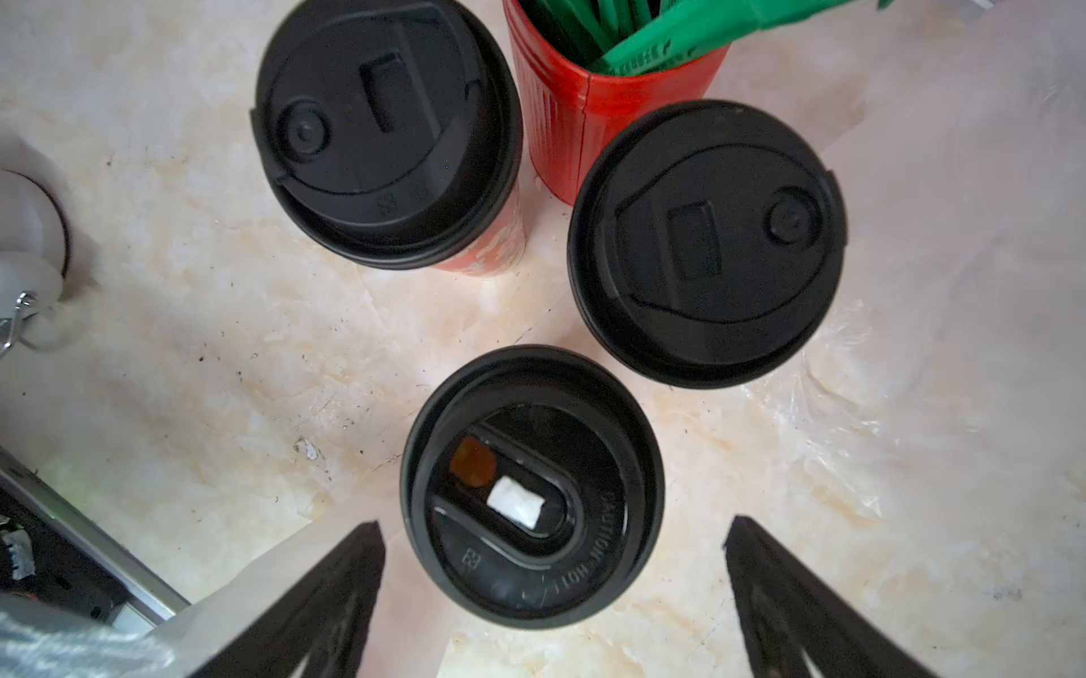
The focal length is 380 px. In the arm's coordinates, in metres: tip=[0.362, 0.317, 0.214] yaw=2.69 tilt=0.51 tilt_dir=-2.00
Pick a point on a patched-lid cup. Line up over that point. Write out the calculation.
Patched-lid cup: pixel (531, 486)
Going straight down, the gripper lands at: (550, 512)
Error right in the picture ≈ -0.006 m
Error up in the picture ≈ 0.007 m
Picture right, in the arm's axes = (cos(yaw), sin(yaw)) = (cos(2.69), sin(2.69)) = (-0.900, 0.436)
Picture up, in the arm's axes = (-sin(yaw), cos(yaw)) = (-0.436, -0.900)
Move = error right × picture right + error up × picture up = -0.006 × (-0.900, 0.436) + 0.007 × (-0.436, -0.900) = (0.002, -0.009) m
New position = tip + move = (0.362, 0.317) + (0.002, -0.009) = (0.364, 0.308) m
Length of the move = √(0.002² + (-0.009)²) = 0.009 m
Lined up to begin with (within 0.02 m)? 0.009 < 0.02, so yes
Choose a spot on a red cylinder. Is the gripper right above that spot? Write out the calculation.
Red cylinder: pixel (564, 117)
Going straight down, the gripper lands at: (550, 512)
Error right in the picture ≈ 0.005 m
Error up in the picture ≈ 0.147 m
Picture right, in the arm's axes = (cos(yaw), sin(yaw)) = (cos(2.69), sin(2.69)) = (-0.900, 0.436)
Picture up, in the arm's axes = (-sin(yaw), cos(yaw)) = (-0.436, -0.900)
Move = error right × picture right + error up × picture up = 0.005 × (-0.900, 0.436) + 0.147 × (-0.436, -0.900) = (-0.069, -0.130) m
New position = tip + move = (0.362, 0.317) + (-0.069, -0.130) = (0.293, 0.187) m
Length of the move = √((-0.069)² + (-0.130)²) = 0.147 m
Lined up (within 0.02 m)? 0.147 ≥ 0.02, so no
